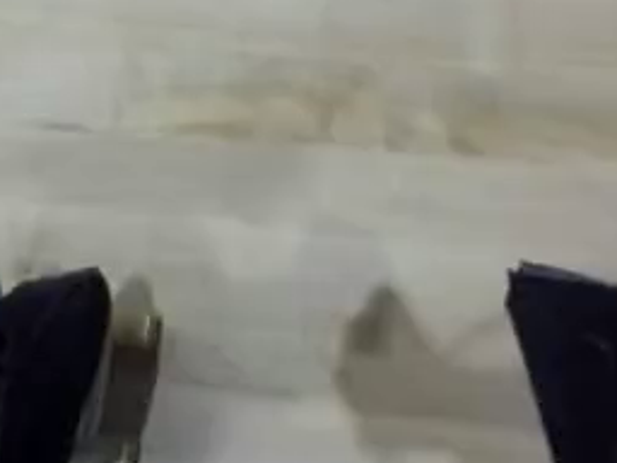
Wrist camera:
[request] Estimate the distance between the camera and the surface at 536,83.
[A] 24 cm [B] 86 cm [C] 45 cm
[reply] C
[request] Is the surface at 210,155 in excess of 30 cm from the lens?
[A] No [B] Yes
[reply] B
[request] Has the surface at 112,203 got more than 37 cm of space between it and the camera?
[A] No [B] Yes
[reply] B
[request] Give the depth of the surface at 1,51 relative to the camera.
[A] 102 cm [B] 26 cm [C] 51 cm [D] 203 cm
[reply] C
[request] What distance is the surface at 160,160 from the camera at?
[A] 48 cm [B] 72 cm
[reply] A
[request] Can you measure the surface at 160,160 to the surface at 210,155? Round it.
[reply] 3 cm
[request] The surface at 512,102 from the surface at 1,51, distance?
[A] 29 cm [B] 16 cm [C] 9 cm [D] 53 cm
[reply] A
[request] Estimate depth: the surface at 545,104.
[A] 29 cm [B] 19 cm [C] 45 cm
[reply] C
